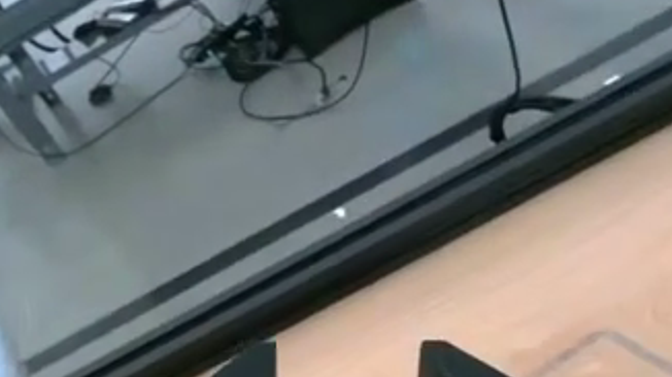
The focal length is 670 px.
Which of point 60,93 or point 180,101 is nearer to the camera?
point 180,101

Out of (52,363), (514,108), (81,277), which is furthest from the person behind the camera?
(81,277)

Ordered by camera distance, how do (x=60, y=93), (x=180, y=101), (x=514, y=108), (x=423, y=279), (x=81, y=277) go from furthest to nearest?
(x=60, y=93) > (x=180, y=101) > (x=81, y=277) > (x=514, y=108) > (x=423, y=279)

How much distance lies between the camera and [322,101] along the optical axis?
2080 millimetres

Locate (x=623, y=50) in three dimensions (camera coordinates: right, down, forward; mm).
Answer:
(698, -333, 1724)

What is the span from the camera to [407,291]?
27.2cm

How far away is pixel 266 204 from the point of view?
1.80 m

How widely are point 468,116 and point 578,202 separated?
59.58 inches

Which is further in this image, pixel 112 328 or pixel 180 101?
pixel 180 101

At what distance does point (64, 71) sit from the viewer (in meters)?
2.54

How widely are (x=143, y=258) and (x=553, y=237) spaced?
5.577 feet

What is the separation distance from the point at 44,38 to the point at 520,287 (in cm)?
285.8

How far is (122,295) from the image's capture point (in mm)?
1752

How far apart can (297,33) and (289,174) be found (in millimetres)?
635

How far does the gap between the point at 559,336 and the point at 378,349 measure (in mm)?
66

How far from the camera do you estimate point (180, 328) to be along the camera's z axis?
0.933 feet

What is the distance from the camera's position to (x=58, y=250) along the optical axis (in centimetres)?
203.4

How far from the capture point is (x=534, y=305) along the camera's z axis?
0.805ft

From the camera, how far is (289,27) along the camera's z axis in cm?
229.5

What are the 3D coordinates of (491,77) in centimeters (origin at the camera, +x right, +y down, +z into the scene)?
(41.0, -29.3, 185.5)

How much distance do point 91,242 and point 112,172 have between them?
34.9cm

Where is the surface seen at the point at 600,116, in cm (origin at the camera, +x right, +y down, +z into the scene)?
(10.7, -2.9, 28.6)

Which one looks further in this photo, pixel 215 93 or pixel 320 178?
pixel 215 93
